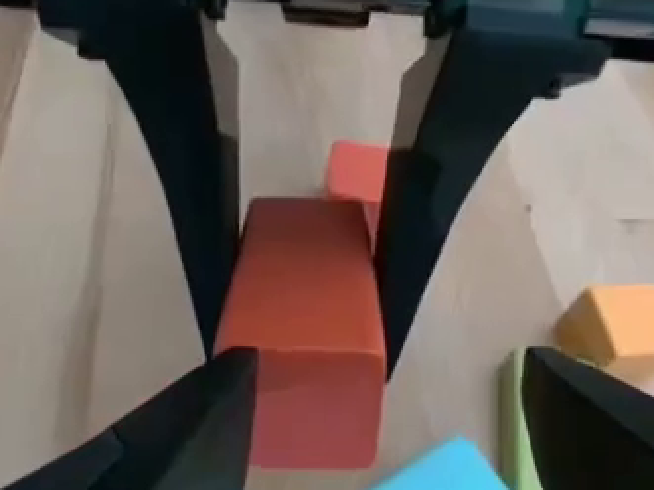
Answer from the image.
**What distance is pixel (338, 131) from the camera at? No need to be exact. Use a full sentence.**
Relative to the camera, pixel (338, 131) sits at a depth of 12 in.

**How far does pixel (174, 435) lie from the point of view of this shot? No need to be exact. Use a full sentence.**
From the viewpoint of this photo, pixel (174, 435) is 3 in away.

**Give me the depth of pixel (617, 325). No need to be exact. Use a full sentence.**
Pixel (617, 325) has a depth from the camera of 9 in.

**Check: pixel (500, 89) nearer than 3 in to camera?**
no

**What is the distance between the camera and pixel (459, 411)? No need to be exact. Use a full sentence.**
The camera depth at pixel (459, 411) is 9 in.

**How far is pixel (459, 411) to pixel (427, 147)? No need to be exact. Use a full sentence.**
The distance of pixel (459, 411) from pixel (427, 147) is about 6 in.

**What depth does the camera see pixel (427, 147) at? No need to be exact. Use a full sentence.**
The z-distance from the camera to pixel (427, 147) is 5 in.

